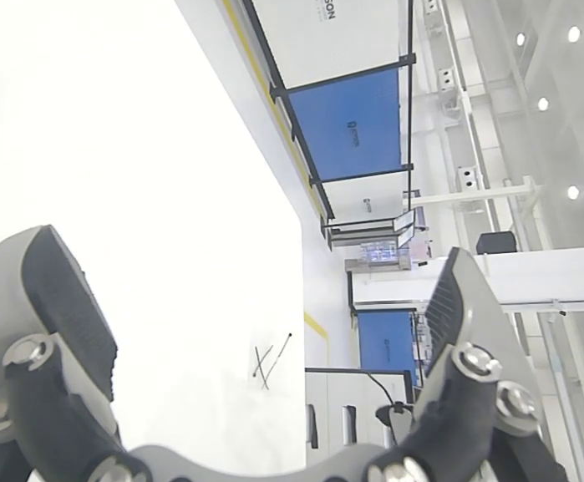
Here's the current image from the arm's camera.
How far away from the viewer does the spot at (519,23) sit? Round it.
Around 517 cm.
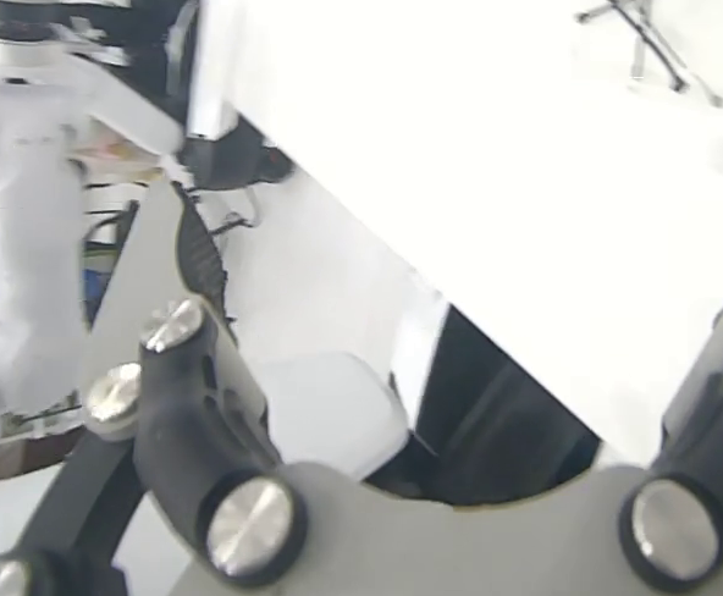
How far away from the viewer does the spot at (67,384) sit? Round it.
Around 81 cm.
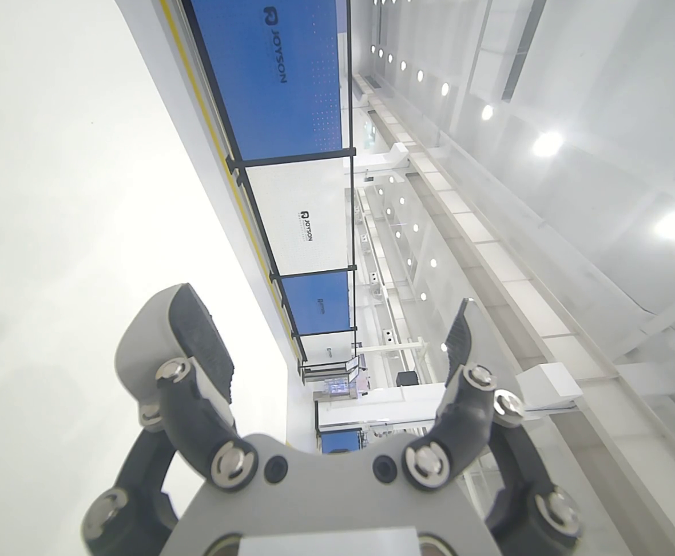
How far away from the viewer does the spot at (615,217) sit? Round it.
Around 278 cm.
